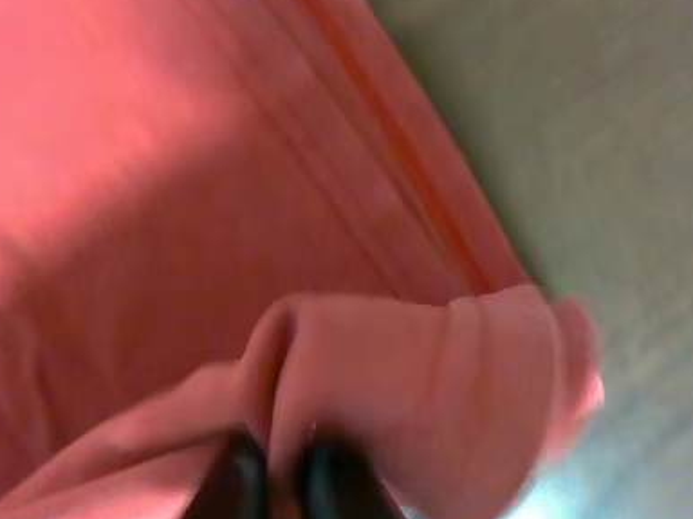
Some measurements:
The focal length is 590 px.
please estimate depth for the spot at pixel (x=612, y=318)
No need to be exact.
20 cm
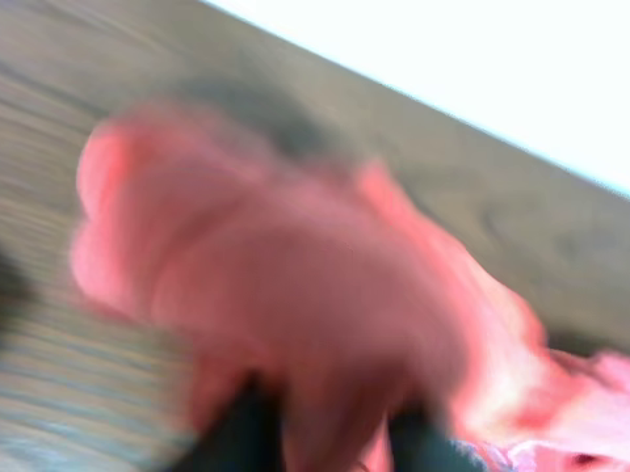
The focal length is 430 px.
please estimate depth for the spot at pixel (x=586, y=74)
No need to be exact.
35 cm
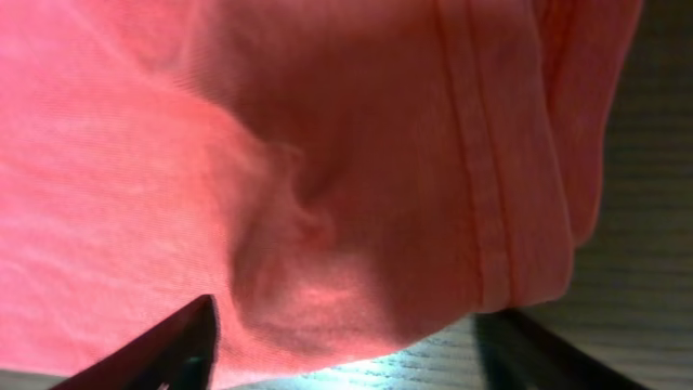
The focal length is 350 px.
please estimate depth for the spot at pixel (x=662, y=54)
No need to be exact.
7 cm
